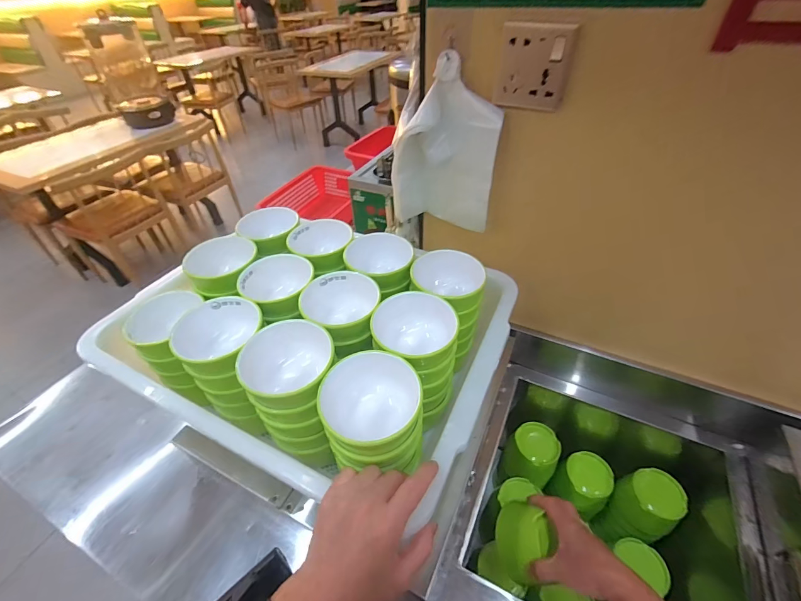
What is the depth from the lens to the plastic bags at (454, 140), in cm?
55.0
